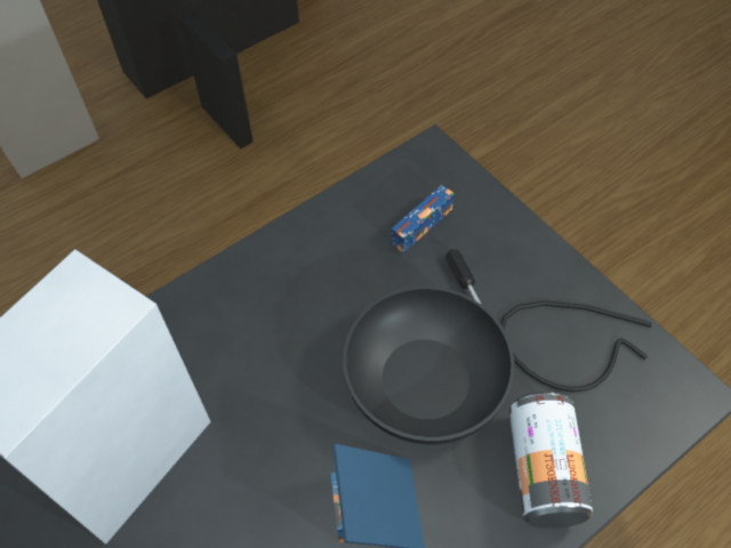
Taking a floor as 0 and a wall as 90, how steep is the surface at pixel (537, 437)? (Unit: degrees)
28
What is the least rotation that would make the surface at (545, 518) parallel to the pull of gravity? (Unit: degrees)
1
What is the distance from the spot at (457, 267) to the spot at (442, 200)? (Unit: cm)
9.2
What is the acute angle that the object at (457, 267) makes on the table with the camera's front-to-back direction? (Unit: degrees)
20
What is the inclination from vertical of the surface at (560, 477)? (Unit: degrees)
90
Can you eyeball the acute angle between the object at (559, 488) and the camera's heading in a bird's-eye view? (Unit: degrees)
1
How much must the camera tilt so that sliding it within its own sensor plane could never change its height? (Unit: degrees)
33
